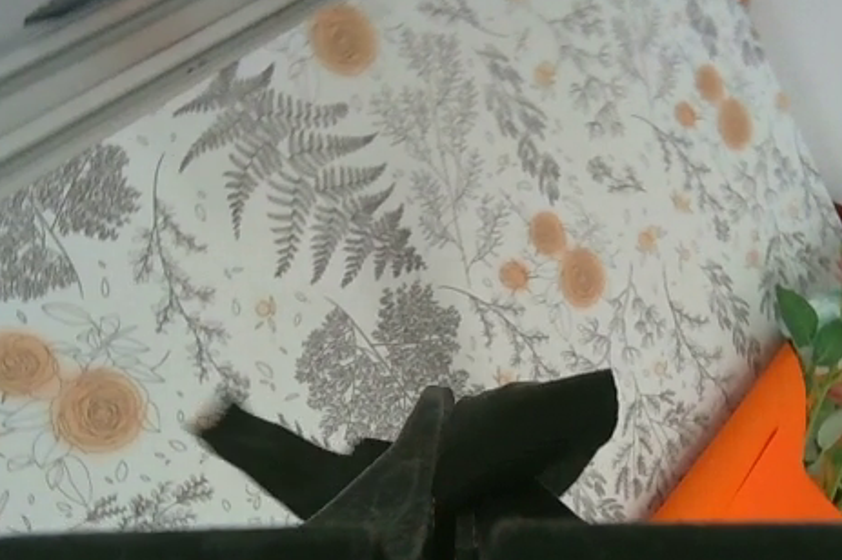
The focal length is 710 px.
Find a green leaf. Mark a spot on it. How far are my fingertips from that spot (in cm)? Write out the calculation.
Where the fingertips would meet: pixel (455, 406), depth ≈ 14.9 cm
Green leaf: pixel (797, 315), depth ≈ 54.9 cm
Ahead = object depth - fingertip depth = 54.9 - 14.9 = 40.0 cm
Right of the fingertips ≈ 26.8 cm
Down from the fingertips ≈ -1.9 cm
Straight-line distance = √(ahead² + right² + down²) = √(40.0² + 26.8² + (-1.9)²) = 48.2 cm
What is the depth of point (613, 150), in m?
0.50
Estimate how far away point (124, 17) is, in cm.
37.3
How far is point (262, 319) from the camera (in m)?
0.38
